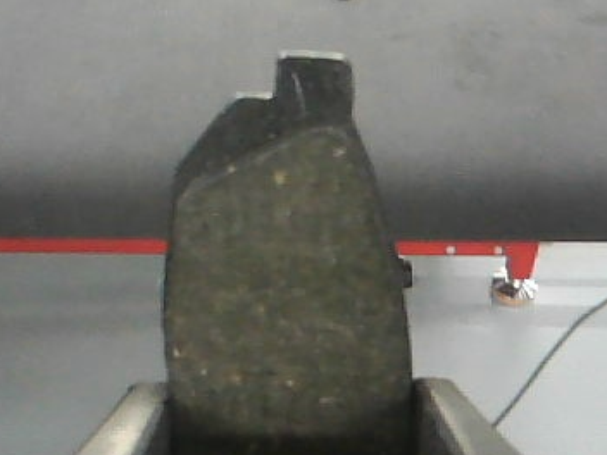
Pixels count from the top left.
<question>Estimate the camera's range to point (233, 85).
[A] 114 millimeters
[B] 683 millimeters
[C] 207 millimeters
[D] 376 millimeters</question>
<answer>B</answer>
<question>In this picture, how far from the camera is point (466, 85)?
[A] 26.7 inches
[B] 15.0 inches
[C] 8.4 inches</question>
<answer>A</answer>
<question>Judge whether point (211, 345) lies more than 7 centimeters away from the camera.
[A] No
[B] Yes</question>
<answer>B</answer>
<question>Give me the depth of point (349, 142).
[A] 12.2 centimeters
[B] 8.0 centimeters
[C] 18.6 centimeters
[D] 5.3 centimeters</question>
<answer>A</answer>
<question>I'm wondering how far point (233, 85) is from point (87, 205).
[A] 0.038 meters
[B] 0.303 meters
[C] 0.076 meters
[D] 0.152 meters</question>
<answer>D</answer>
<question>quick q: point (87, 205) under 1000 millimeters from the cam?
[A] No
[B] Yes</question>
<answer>B</answer>
